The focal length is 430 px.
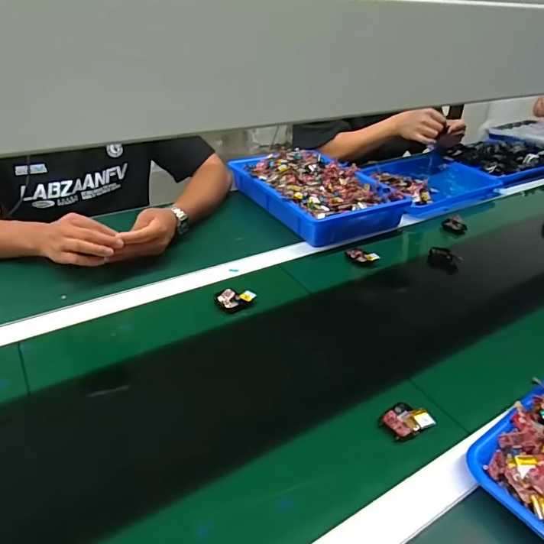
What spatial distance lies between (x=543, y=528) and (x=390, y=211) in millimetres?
600

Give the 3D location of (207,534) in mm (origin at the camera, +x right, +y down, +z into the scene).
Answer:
(-59, 239, 391)

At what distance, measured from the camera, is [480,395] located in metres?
0.52

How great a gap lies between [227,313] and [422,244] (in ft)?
1.39

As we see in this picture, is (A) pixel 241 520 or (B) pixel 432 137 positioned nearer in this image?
(A) pixel 241 520

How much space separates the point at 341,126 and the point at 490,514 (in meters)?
1.07

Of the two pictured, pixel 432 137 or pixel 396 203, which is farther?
pixel 432 137

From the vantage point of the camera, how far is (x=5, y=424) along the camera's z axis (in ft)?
2.45

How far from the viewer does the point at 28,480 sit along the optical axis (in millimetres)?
743

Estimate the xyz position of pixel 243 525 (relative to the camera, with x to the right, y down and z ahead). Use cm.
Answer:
(-2.7, 23.5, 39.9)

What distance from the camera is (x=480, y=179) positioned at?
3.557 ft

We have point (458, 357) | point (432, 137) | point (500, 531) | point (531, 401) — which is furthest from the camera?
point (432, 137)

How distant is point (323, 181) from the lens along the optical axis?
95.5cm

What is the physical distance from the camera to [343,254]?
31.03 inches

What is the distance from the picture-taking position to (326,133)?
4.212 feet

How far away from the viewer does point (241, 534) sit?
15.54 inches

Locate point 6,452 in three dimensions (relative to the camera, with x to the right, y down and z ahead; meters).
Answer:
(-0.456, 0.311, 0.738)

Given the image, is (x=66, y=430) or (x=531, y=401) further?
(x=66, y=430)

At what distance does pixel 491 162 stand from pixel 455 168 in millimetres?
98

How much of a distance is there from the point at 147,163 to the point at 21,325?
49.9cm

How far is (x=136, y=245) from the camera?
685 mm

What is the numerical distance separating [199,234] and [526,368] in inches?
22.54

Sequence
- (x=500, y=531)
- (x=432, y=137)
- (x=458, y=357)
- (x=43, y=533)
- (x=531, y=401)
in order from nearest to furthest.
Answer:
(x=500, y=531) < (x=531, y=401) < (x=458, y=357) < (x=43, y=533) < (x=432, y=137)
